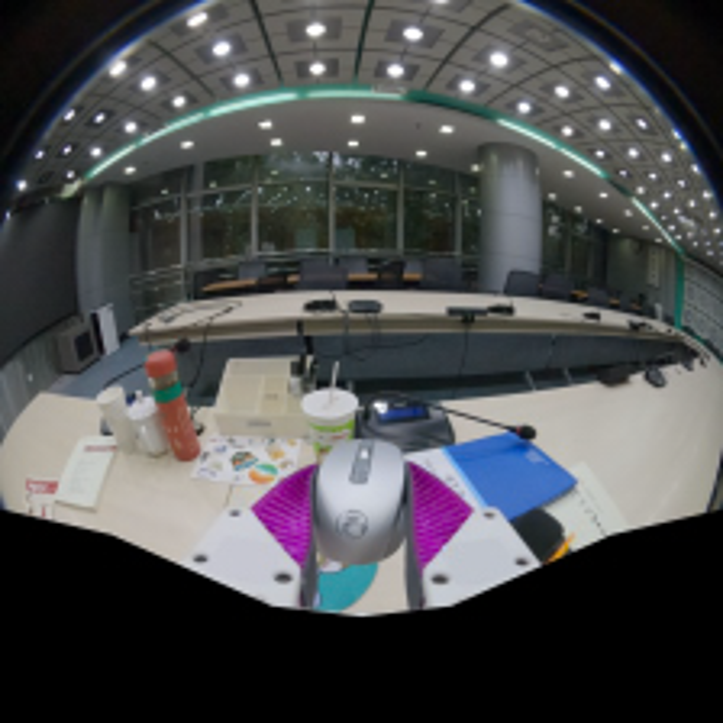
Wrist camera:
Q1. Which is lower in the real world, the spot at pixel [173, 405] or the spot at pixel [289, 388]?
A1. the spot at pixel [289, 388]

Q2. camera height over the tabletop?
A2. 37.8 cm

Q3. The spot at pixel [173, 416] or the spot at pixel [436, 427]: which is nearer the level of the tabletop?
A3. the spot at pixel [436, 427]

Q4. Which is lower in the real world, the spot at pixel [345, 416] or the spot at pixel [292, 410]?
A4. the spot at pixel [292, 410]

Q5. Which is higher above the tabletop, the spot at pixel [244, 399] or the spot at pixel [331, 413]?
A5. the spot at pixel [331, 413]

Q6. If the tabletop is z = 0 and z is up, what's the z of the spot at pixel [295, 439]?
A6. 0.0 cm

